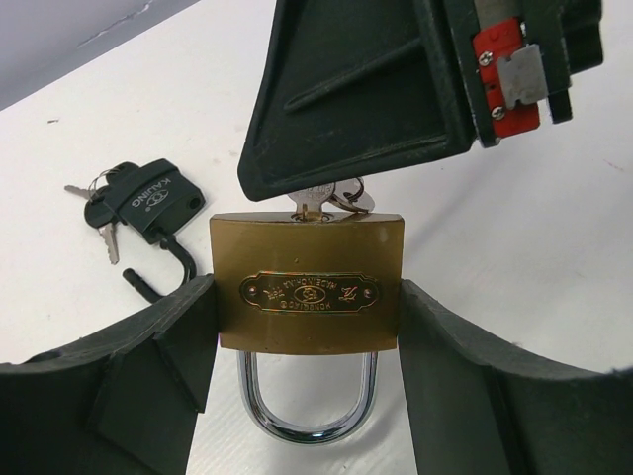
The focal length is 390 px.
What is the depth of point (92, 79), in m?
0.42
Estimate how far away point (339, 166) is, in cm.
10.9
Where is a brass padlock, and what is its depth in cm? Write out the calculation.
Position in the image: (309, 277)
Opposite edges: (220, 323), (396, 307)
Size in pixels = sqrt((396 - 220)**2 + (323 - 307)**2) = 177 px
Physical size ~ 6.3 cm
Distance = focal length * physical size / size in pixels = 390 * 6.3 / 177 = 13.9 cm
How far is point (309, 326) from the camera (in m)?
0.14
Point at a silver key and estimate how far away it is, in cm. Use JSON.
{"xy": [106, 232], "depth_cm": 29.2}
